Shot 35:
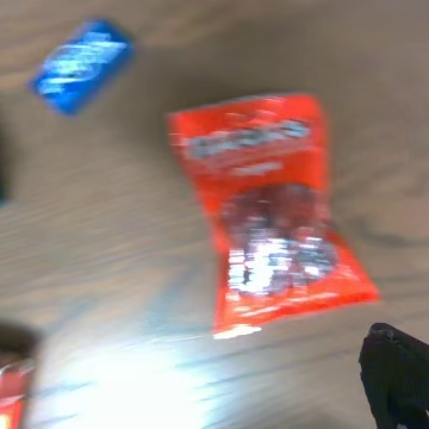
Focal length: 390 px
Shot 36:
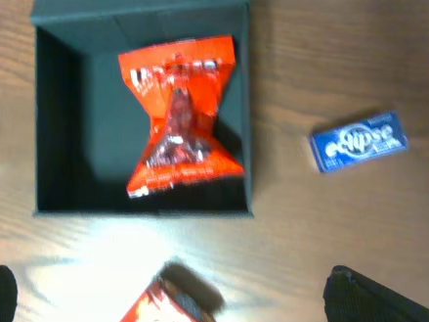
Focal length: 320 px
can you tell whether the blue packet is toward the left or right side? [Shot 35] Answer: Left.
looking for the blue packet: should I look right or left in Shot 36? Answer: Right.
